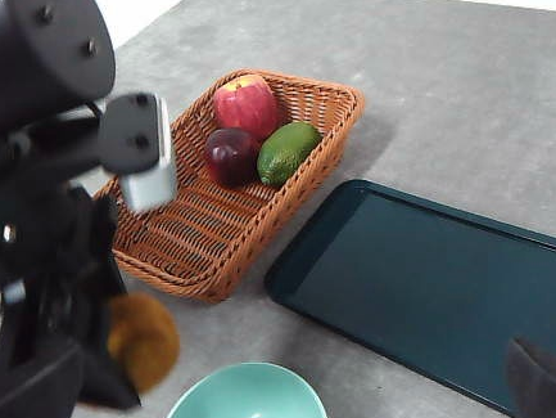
Q1. how much behind the spot at pixel <523, 387> is the spot at pixel <46, 126>
(in centimetres) Answer in a sentence.
A1. The extra depth of the spot at pixel <46, 126> over the spot at pixel <523, 387> is 14 cm.

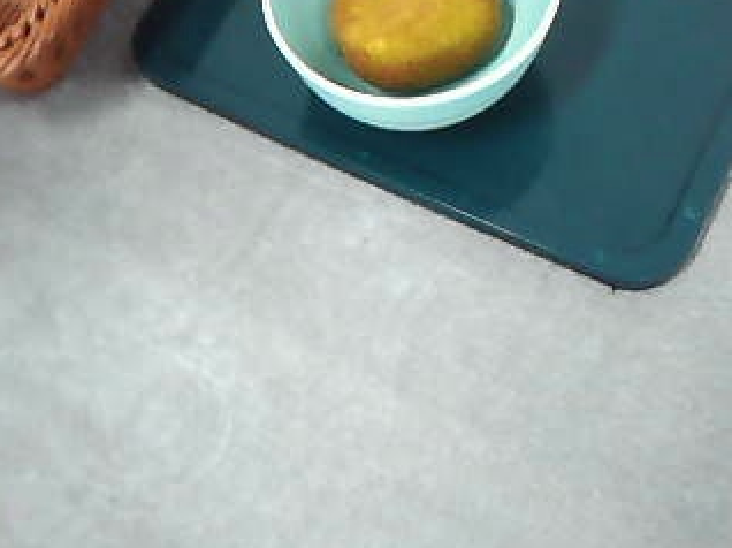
Q2. how much behind the spot at pixel <641, 311> is the spot at pixel <12, 93>
(in centimetres) Answer in a sentence.
A2. The extra depth of the spot at pixel <12, 93> over the spot at pixel <641, 311> is 7 cm.

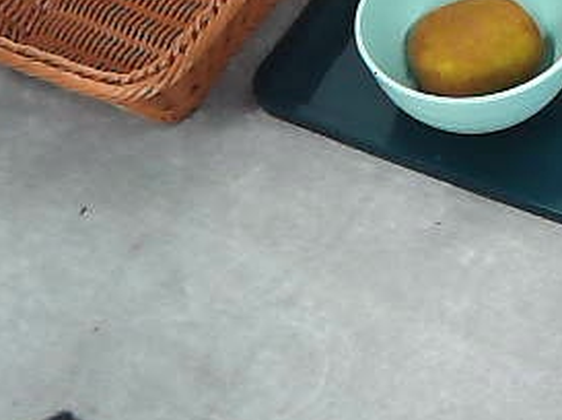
Q3. how much behind the dull-orange fruit at <474, 44> is the wicker basket at <101, 15>
(in centimetres) Answer in a sentence.
A3. The extra depth of the wicker basket at <101, 15> over the dull-orange fruit at <474, 44> is 14 cm.

